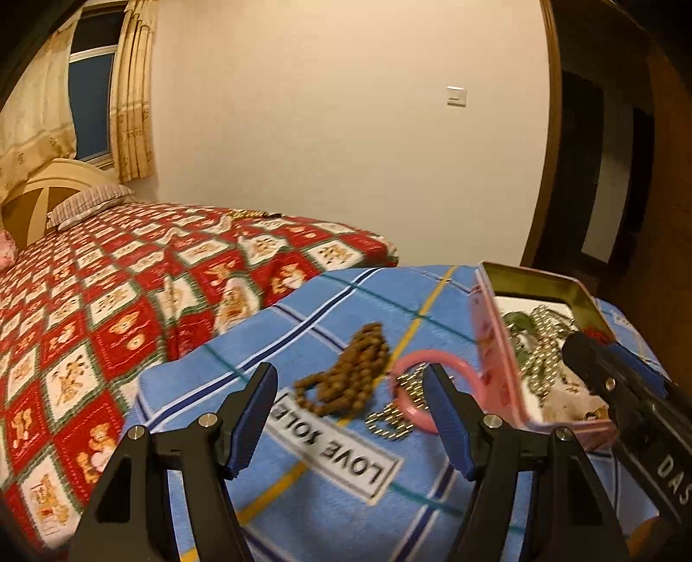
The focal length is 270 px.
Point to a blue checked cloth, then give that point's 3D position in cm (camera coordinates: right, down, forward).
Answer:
[346, 476], at (-0.1, 10.7, 13.4)

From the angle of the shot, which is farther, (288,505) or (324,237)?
(324,237)

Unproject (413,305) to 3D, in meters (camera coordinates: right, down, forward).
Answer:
(0.067, 0.008, 0.271)

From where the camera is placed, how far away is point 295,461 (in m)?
0.138

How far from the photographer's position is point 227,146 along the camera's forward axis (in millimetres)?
1532

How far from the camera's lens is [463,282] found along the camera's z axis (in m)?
0.315

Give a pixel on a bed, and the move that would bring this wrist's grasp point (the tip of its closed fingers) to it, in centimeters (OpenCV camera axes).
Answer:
[130, 281], offset (-32.9, -6.0, 17.0)

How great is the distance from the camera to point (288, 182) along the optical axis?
1.499 meters

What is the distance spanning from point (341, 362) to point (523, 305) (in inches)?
9.14

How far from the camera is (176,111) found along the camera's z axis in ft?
4.678

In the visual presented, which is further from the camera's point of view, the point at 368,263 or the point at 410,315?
the point at 368,263

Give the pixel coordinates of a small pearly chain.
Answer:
(389, 419)

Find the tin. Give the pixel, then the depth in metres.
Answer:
(541, 346), 0.188 metres

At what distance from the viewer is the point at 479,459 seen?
6.0cm

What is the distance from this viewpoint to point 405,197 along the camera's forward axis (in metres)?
1.262

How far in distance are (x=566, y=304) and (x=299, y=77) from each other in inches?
63.57

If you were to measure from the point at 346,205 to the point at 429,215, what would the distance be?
465mm

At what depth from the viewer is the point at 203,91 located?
1344mm

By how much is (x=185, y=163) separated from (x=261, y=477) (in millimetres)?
2500

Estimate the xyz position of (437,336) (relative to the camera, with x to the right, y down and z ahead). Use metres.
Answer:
(0.083, 0.036, 0.240)

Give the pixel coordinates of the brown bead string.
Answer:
[350,381]

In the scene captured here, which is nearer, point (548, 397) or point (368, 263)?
point (548, 397)
